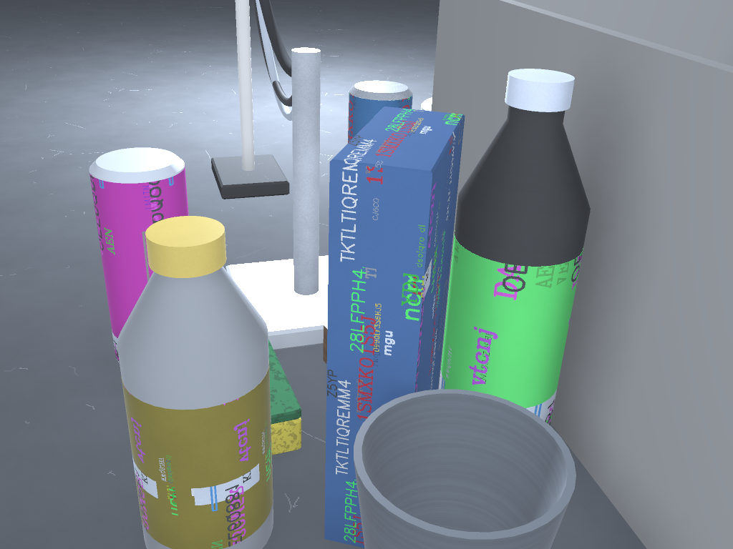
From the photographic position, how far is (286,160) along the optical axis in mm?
849

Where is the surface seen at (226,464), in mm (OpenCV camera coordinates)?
(-58, 79, 305)

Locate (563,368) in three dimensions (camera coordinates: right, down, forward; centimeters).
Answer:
(11.1, 5.3, 41.5)

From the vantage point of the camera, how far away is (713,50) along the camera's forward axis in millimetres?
616

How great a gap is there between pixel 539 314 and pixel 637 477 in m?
0.092

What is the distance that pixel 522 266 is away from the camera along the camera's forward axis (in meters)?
0.346

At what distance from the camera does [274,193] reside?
0.745 metres

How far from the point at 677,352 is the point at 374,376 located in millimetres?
133

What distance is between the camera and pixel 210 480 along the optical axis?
30.5 cm

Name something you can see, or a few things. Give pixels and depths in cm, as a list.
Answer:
- box (385, 282): 28.0 cm

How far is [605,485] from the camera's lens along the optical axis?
0.383m

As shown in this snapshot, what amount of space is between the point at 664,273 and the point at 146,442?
232 mm

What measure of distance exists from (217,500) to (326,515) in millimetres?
57

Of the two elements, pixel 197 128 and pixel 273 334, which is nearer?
pixel 273 334

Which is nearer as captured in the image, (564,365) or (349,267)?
(349,267)

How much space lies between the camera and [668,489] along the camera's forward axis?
33.3 centimetres

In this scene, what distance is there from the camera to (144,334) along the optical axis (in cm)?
28.5

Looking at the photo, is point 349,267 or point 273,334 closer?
point 349,267
